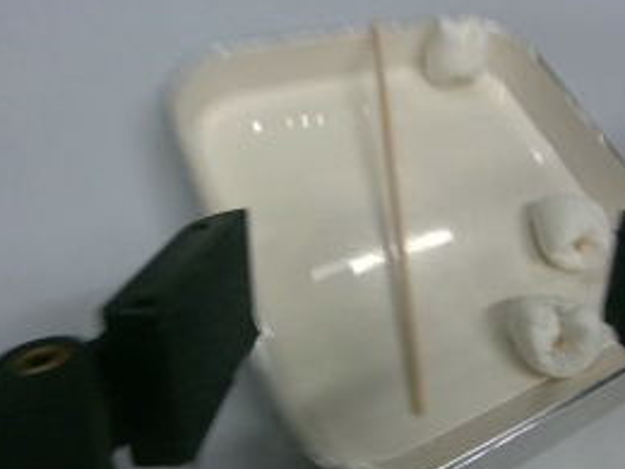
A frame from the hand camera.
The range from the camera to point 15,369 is 7 cm.
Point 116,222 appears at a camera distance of 17 cm.
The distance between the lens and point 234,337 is 9 cm.
